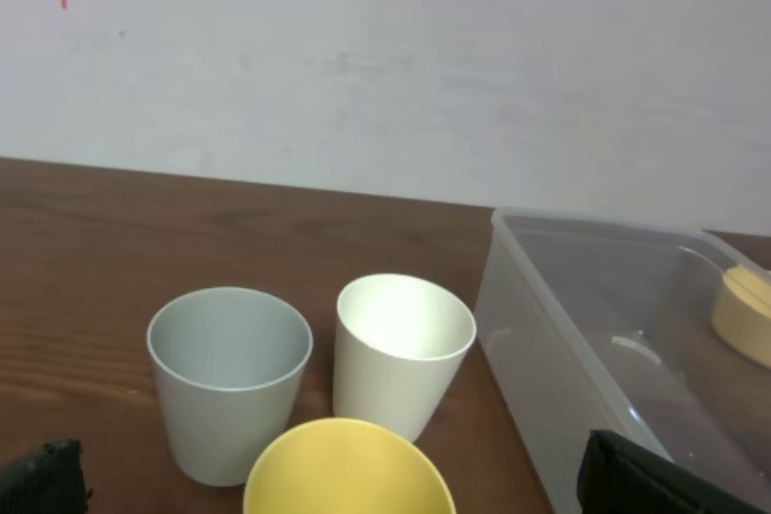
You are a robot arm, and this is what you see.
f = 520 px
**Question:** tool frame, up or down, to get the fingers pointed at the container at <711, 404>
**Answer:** down

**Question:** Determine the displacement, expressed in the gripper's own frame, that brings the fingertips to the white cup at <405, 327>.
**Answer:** right 5.1 centimeters, down 9.7 centimeters and forward 20.5 centimeters

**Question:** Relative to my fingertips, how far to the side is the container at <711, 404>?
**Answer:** right 27.6 centimeters

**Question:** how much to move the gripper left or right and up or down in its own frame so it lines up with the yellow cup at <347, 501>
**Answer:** right 1.2 centimeters and down 11.5 centimeters

